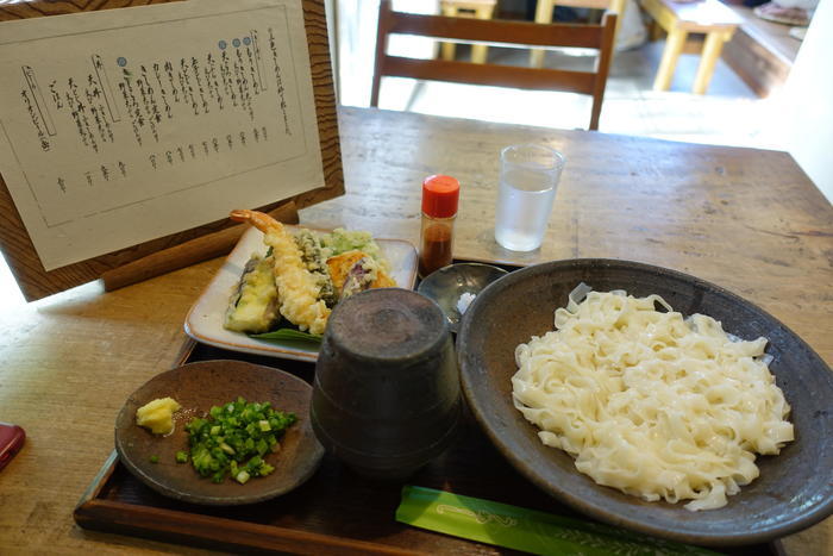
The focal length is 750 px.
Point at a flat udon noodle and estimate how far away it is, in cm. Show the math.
Location: (652, 399)
Endpoints: (517, 351), (781, 444)
Size in pixels = sqrt((781 - 517)^2 + (444 - 351)^2) = 280 px
Actual size: about 17.9 cm
Depth = focal length * actual size / size in pixels = 750 * 17.9 / 280 = 47.9 cm
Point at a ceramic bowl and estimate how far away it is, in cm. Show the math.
Location: (199, 403)
Endpoints: (116, 436), (311, 429)
Size in pixels = sqrt((311 - 116)^2 + (436 - 429)^2) = 195 px
Actual size: about 12.5 cm
Depth = focal length * actual size / size in pixels = 750 * 12.5 / 195 = 48.1 cm
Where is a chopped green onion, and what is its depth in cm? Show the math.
Location: (236, 439)
Endpoints: (177, 461), (295, 417)
Size in pixels = sqrt((295 - 177)^2 + (461 - 417)^2) = 126 px
Actual size: about 7.9 cm
Depth = focal length * actual size / size in pixels = 750 * 7.9 / 126 = 47.0 cm
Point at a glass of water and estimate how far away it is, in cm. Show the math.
Location: (526, 194)
Endpoints: (514, 250), (536, 145)
Size in pixels = sqrt((536 - 514)^2 + (250 - 145)^2) = 107 px
Actual size: about 10.2 cm
Depth = focal length * actual size / size in pixels = 750 * 10.2 / 107 = 71.5 cm
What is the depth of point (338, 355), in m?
0.410
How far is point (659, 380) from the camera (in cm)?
49.4
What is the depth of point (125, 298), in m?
0.622
